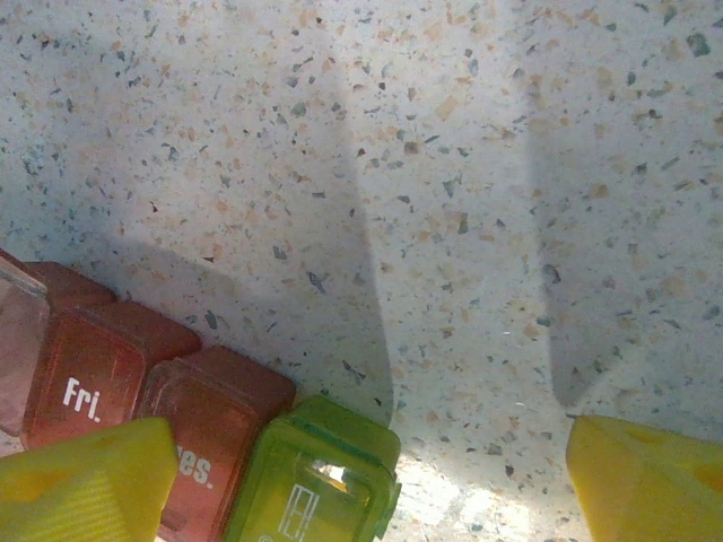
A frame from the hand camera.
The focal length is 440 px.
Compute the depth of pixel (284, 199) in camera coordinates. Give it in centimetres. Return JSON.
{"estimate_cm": 10.9}
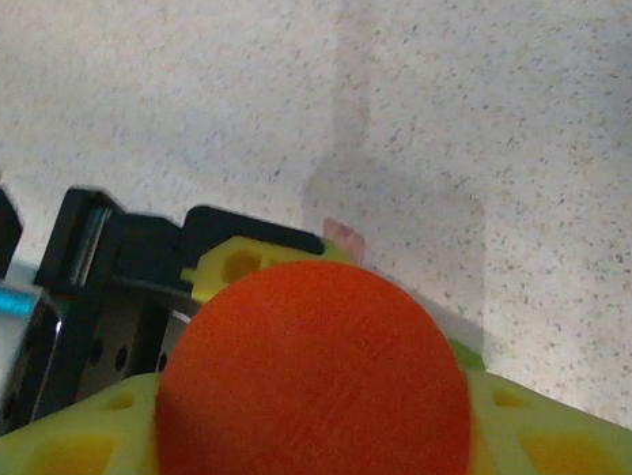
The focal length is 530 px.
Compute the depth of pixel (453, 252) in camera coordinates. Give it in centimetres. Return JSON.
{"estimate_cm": 33.3}
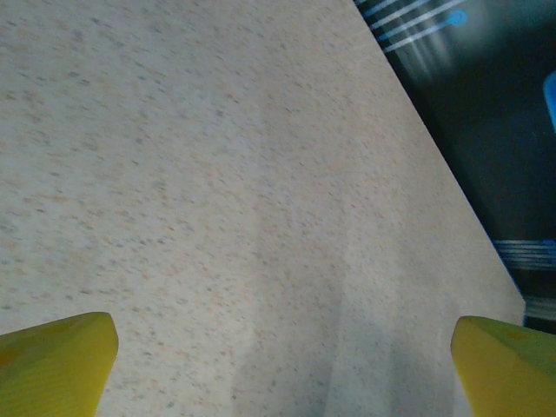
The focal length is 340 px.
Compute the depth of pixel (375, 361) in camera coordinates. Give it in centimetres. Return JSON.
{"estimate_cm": 39.8}
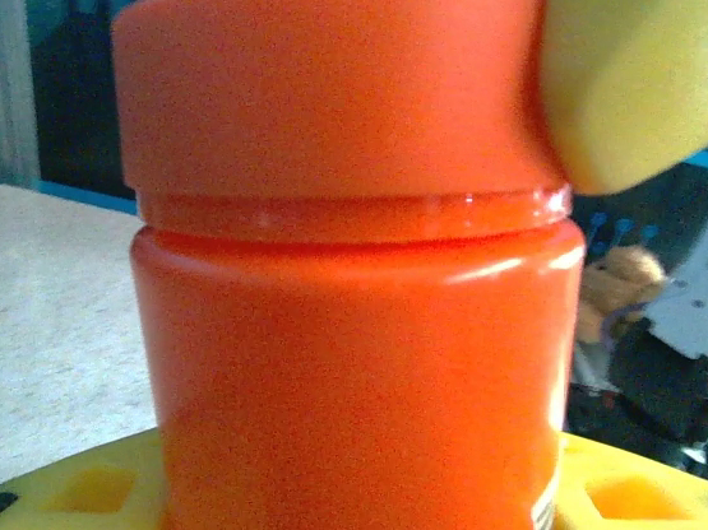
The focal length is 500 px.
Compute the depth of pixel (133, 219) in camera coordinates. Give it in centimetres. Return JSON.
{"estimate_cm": 66.2}
